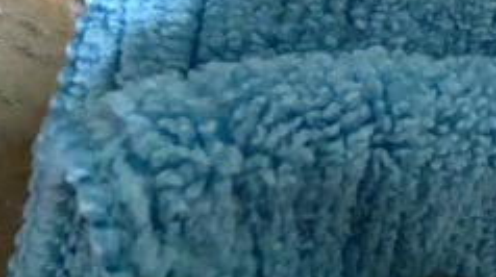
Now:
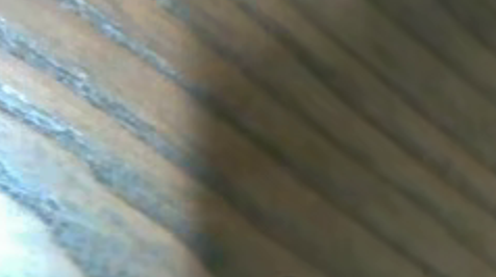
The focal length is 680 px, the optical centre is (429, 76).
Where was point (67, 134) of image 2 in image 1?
out of view
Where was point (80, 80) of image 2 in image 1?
out of view
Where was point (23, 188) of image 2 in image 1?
out of view
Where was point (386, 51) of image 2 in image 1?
out of view
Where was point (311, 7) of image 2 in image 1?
out of view
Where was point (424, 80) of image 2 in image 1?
out of view
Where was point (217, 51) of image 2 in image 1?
out of view
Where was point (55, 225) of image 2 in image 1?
out of view
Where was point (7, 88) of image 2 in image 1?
out of view
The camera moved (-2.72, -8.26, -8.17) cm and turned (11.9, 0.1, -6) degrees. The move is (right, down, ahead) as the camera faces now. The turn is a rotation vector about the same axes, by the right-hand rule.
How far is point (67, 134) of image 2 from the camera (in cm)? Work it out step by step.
Match in image 1: out of view, so can't triangulate
Depth by eye ≈ 12.7 cm
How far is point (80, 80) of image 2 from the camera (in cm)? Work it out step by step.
Match in image 1: out of view, so can't triangulate
Depth by eye ≈ 12.7 cm
